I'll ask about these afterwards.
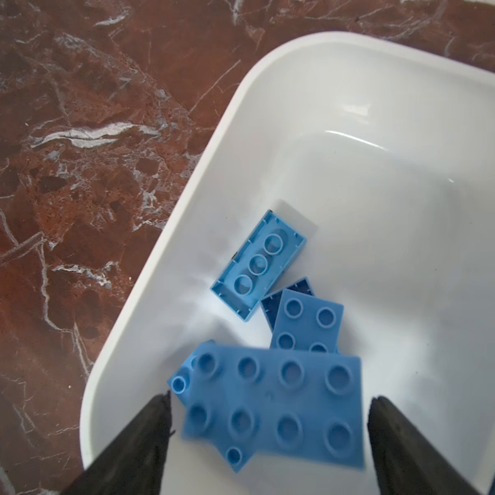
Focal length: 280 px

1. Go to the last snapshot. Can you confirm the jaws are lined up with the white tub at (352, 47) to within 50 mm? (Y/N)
N.
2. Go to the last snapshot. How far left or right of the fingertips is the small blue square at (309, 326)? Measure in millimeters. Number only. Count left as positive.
-20
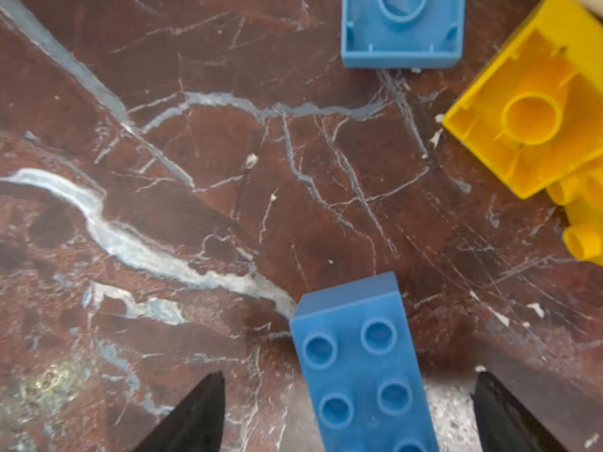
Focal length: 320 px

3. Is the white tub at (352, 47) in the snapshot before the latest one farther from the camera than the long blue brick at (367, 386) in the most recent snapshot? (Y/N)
Y.
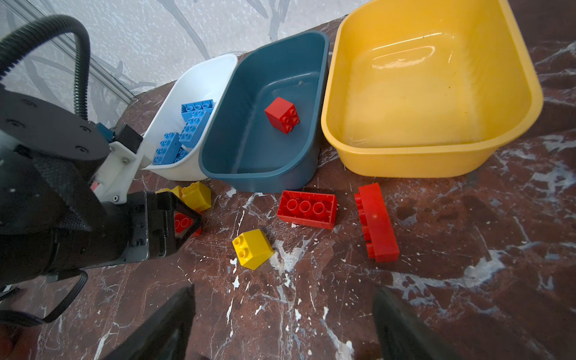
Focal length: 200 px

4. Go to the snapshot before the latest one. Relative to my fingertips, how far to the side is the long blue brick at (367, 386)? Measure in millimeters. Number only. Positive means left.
-6
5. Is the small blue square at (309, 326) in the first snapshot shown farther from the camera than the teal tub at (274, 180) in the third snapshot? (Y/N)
N.
